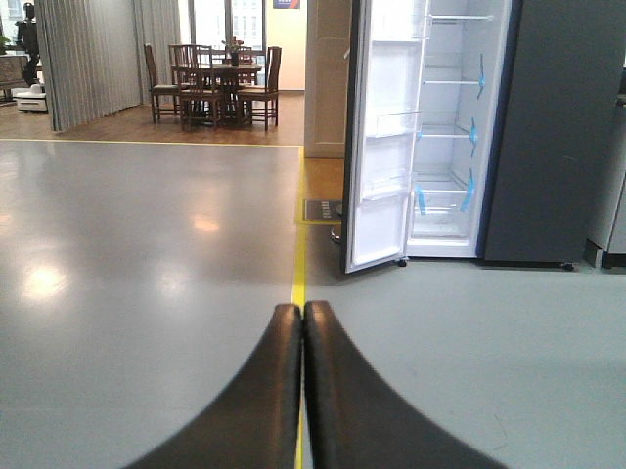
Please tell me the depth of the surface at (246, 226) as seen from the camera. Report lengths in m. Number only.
2.87
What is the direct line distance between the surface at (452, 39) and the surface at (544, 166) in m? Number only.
0.85
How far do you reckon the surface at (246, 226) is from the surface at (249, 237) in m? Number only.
0.19
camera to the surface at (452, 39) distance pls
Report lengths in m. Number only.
2.56
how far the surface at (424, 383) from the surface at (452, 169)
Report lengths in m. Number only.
1.48
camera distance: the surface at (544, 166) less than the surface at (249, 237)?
Yes.
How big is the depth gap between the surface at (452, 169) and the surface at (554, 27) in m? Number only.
0.70
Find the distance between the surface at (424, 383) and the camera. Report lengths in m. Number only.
1.53
